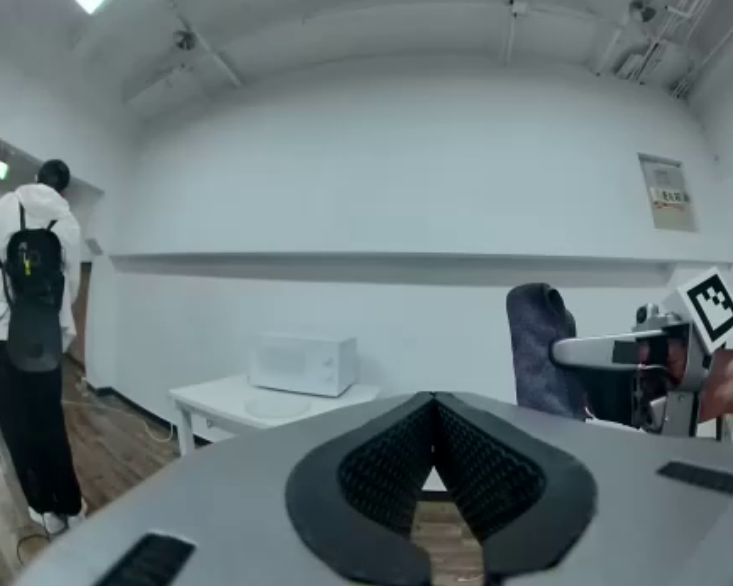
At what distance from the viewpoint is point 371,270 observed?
1.62m

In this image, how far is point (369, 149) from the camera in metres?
1.51

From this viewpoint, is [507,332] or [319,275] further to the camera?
[319,275]

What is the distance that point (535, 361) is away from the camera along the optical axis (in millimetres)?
196

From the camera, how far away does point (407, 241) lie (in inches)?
54.62

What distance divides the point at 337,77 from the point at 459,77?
0.97m

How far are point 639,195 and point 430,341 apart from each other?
166.3cm

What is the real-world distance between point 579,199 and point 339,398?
1710 millimetres

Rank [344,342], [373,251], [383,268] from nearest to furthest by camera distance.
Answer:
[344,342] < [373,251] < [383,268]

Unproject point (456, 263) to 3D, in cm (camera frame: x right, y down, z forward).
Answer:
(53.7, -17.7, 146.6)

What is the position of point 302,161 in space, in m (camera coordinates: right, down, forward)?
(-0.475, -0.889, 1.662)

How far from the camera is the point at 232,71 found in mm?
1840

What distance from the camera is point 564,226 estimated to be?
3.665 ft

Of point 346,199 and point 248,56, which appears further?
point 248,56

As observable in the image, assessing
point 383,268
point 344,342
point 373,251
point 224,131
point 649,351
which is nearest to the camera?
point 649,351

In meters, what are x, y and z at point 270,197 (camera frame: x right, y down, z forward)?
(-0.686, -0.642, 1.711)

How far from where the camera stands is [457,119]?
1.35 m

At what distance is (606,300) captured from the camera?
3.738 ft

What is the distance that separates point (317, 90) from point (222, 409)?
7.126 feet

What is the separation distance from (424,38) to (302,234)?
1756 mm

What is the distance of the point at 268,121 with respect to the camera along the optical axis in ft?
5.99

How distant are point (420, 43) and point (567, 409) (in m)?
2.40

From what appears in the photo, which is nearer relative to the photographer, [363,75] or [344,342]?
[344,342]
